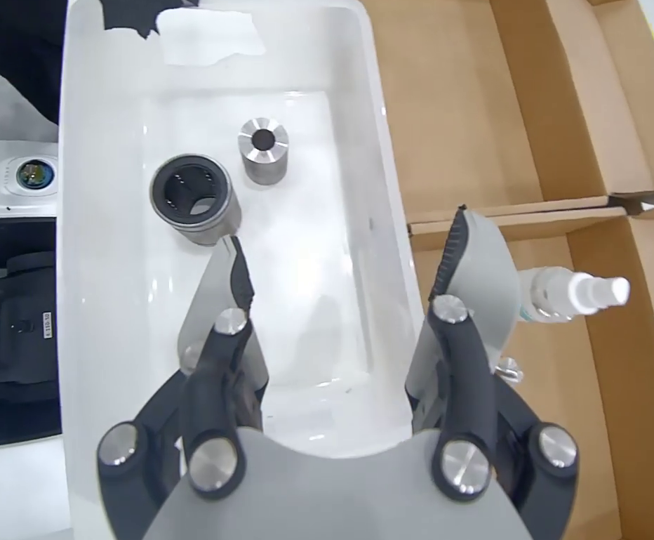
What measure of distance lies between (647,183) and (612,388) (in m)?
0.255

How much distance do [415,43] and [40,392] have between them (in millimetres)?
736

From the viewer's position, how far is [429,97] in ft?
1.060

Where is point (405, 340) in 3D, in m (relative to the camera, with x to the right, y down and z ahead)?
(0.050, 0.047, 0.223)

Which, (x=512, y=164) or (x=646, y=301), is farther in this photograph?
(x=512, y=164)

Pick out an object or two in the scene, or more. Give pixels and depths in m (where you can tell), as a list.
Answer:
- cylinder (262,149): 0.249 m
- bearing (194,208)

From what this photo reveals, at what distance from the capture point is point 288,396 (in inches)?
11.16

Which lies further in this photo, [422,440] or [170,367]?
[170,367]

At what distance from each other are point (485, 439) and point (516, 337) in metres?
0.289

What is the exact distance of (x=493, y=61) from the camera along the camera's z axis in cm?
33.8

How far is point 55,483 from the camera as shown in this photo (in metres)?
0.475

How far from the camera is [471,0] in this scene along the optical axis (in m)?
0.343

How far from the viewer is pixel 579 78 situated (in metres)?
0.282

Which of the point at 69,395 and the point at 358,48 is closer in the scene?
the point at 69,395

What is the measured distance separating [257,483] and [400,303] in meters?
0.170

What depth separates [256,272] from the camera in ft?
0.949

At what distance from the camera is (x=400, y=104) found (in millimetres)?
318

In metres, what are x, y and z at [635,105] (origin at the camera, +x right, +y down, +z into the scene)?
(0.410, -0.215, 0.376)
